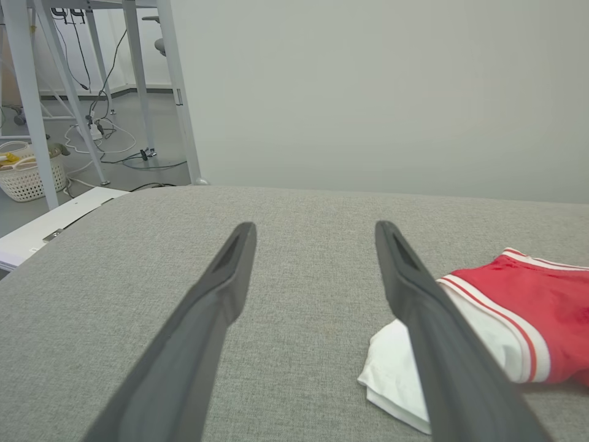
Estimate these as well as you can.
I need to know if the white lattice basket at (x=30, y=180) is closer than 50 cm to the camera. no
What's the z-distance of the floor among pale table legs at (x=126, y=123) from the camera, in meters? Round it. 2.10 m
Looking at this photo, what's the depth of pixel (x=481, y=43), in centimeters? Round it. 49 cm
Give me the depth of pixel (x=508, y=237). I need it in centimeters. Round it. 33 cm
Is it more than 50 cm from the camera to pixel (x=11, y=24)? yes
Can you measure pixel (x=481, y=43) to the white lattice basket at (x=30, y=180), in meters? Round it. 1.47 m
